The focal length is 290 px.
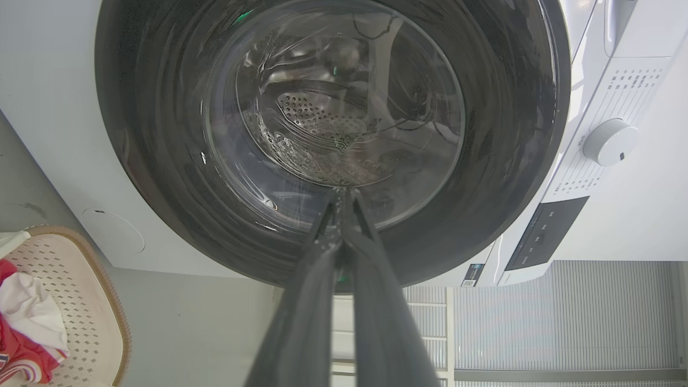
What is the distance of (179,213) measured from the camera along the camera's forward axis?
1.229 ft

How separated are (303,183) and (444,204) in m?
0.209

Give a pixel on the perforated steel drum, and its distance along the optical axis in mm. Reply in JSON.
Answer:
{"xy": [322, 118], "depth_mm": 374}

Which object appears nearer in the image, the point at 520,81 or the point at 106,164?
the point at 520,81

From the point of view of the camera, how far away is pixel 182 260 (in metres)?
0.540

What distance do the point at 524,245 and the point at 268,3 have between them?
0.485 meters

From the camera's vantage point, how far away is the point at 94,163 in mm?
412

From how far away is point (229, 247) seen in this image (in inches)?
16.13

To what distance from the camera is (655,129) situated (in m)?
0.331

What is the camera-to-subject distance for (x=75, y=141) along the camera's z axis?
0.391 m

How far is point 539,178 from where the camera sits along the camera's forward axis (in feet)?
0.999

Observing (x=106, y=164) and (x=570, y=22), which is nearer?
(x=570, y=22)

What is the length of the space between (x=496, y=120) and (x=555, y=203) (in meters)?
0.202

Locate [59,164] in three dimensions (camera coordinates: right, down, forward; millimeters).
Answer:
(-441, -44, 424)

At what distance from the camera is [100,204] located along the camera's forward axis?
46.8 centimetres

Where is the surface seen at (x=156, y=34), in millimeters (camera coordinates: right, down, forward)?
(-180, -153, 260)

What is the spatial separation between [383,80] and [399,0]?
0.092 metres
